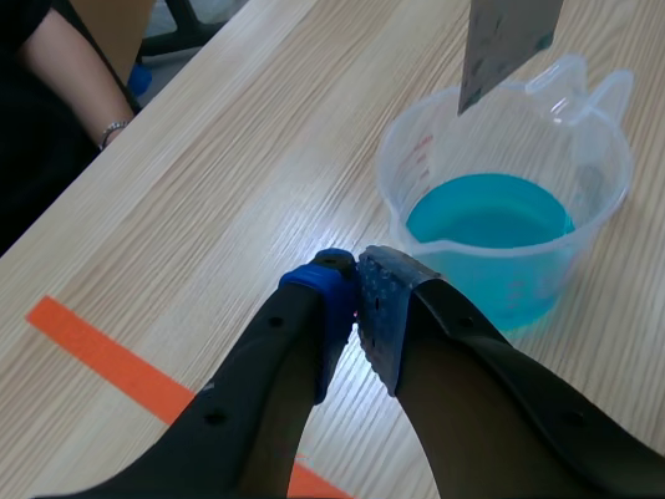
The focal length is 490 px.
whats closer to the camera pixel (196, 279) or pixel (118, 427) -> Pixel (118, 427).
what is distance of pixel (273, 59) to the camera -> 406 mm.
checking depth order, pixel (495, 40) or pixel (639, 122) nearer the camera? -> Pixel (495, 40).
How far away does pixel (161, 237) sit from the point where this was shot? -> 323 mm.
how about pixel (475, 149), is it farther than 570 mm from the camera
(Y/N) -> N.
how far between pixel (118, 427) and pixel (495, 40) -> 250 mm.
